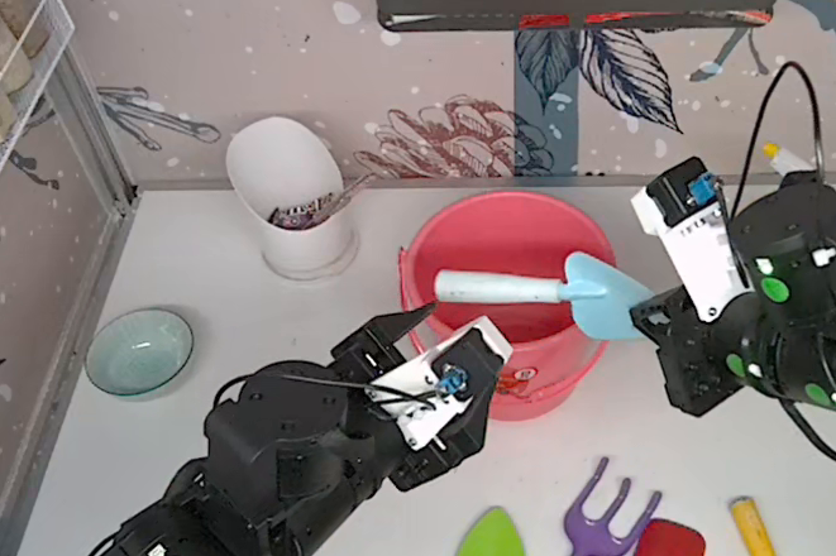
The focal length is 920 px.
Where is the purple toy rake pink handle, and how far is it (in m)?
(584, 542), 0.913 m
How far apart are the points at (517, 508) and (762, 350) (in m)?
0.479
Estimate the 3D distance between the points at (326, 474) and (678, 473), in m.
0.544
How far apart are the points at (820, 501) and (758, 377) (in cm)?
47.4
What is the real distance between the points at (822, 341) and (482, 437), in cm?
24.4
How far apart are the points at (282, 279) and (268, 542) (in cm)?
65.5
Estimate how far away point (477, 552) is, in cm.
91.6
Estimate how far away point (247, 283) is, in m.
1.136
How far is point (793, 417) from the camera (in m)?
0.564
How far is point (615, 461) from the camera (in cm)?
96.6
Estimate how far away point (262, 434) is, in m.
0.471
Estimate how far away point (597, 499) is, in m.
0.947
